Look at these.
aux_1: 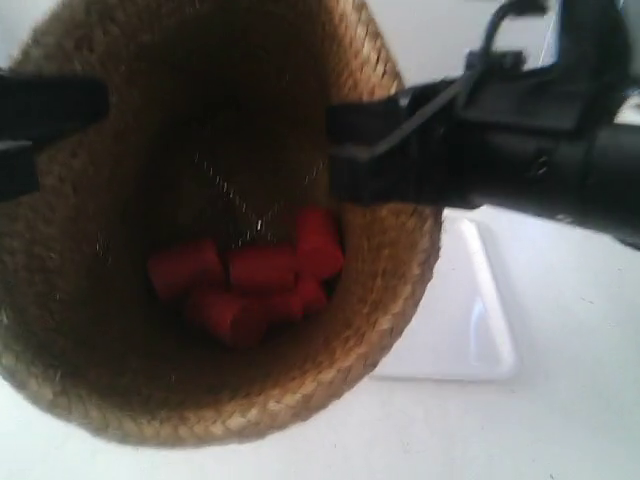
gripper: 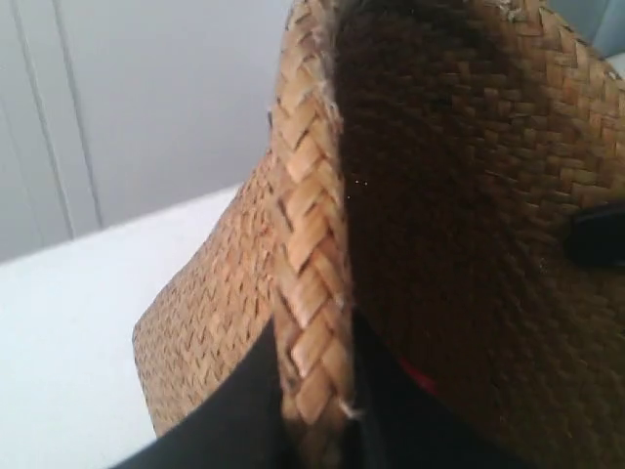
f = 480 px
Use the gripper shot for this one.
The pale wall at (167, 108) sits 64.5 cm from the camera.
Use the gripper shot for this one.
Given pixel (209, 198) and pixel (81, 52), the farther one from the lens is pixel (209, 198).
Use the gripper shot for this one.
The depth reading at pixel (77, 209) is 64.8 cm.
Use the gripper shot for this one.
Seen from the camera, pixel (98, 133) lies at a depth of 61.1 cm.
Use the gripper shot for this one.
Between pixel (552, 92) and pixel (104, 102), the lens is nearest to pixel (552, 92).
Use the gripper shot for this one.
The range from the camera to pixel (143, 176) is 67.9 cm.
